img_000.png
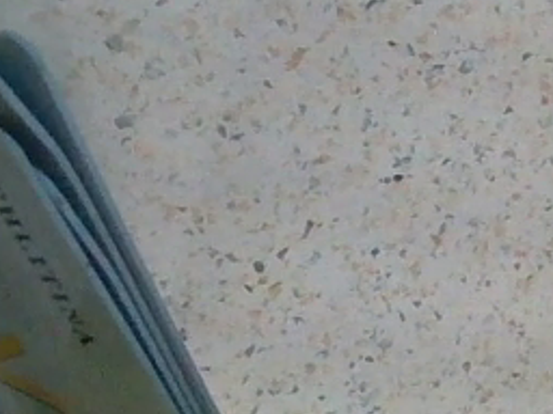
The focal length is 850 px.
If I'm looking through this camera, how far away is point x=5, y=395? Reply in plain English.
In camera coordinates, point x=5, y=395 has a depth of 0.095 m.
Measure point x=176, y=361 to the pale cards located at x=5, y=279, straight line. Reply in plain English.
Between point x=176, y=361 and the pale cards located at x=5, y=279, the distance is 0.018 m.
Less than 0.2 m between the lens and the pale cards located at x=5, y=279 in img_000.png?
Yep
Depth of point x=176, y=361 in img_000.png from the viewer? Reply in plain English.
The distance from the camera to point x=176, y=361 in img_000.png is 0.081 m.
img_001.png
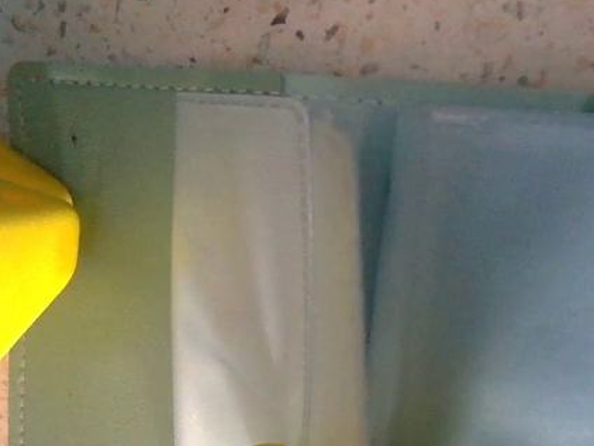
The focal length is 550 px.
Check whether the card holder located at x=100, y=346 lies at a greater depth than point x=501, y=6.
Yep
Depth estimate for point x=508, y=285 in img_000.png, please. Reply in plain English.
The scene depth at point x=508, y=285 in img_000.png is 0.249 m.
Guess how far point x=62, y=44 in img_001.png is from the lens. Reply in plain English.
The scene depth at point x=62, y=44 in img_001.png is 0.107 m.
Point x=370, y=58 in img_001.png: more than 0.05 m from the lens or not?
Yep
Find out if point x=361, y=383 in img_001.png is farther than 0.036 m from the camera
Yep
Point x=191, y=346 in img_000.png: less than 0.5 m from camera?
Yep
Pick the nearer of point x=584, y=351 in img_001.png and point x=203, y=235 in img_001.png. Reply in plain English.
Of the two, point x=584, y=351 in img_001.png and point x=203, y=235 in img_001.png, the one nearest the camera is point x=584, y=351 in img_001.png.
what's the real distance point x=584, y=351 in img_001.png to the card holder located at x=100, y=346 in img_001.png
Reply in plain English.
Between point x=584, y=351 in img_001.png and the card holder located at x=100, y=346 in img_001.png, the distance is 0.090 m.
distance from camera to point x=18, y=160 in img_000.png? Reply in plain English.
Point x=18, y=160 in img_000.png appears at a camera distance of 0.069 m.
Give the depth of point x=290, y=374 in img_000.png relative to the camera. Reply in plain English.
As far as I can tell, point x=290, y=374 in img_000.png is 0.224 m from the camera.
